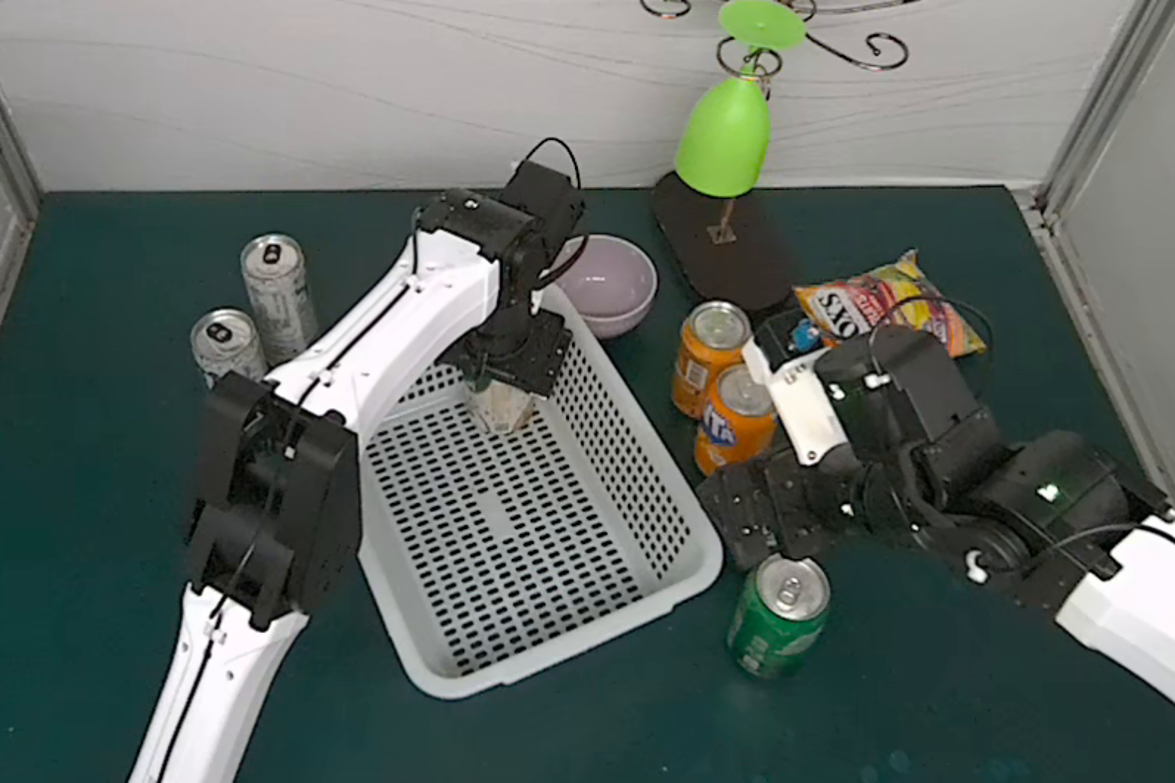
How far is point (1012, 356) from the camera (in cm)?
110.7
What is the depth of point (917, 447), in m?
0.565
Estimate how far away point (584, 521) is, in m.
0.975
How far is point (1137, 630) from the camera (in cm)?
48.6
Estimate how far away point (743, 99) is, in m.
0.981
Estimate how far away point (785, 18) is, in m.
0.945
